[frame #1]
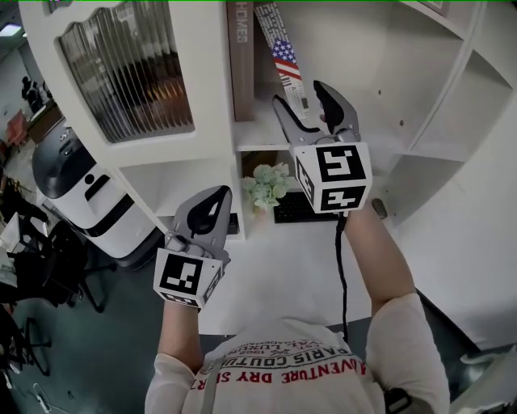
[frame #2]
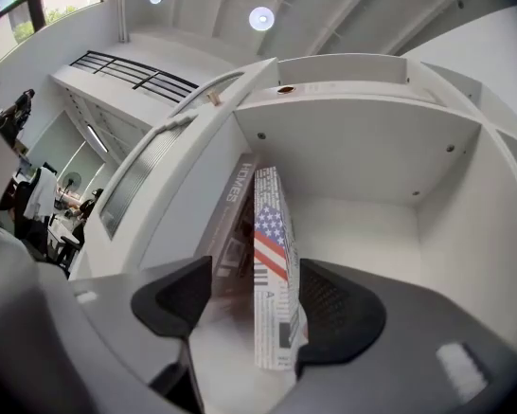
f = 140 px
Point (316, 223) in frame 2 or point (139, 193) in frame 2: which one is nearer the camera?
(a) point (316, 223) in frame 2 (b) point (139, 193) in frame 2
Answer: b
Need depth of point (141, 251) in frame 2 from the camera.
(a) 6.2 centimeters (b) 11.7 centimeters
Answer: b
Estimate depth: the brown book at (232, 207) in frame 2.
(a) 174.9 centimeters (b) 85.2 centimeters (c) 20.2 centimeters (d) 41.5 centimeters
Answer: c
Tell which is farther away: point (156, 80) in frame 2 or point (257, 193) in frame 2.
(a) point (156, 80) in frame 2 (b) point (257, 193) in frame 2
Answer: a
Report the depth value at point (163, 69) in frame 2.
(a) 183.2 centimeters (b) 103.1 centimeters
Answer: a
